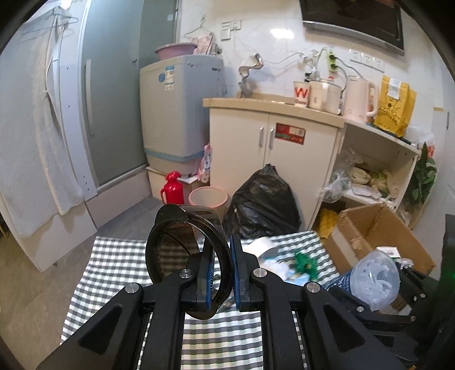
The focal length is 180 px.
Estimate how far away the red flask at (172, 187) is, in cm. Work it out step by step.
True size ~ 13.7 cm
Opposite edges: (161, 189), (183, 187)
Apparent size = sqrt((183 - 161)**2 + (189 - 187)**2) = 22 px
Depth = focal length * true size / apparent size = 180 * 13.7 / 22 = 112.1 cm
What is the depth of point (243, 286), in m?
0.070
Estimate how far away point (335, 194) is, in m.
0.692
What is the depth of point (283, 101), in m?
1.007
